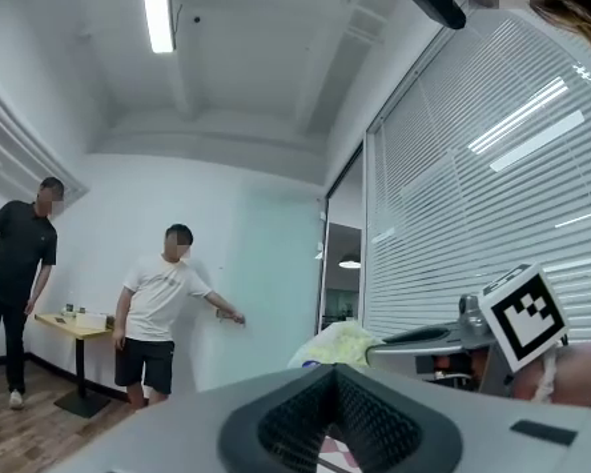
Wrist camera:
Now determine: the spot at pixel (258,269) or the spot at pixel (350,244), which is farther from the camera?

The spot at pixel (350,244).

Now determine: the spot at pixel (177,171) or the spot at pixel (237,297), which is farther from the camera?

The spot at pixel (177,171).

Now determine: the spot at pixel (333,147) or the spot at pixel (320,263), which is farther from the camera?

The spot at pixel (333,147).

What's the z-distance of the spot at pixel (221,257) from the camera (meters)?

1.85 m.

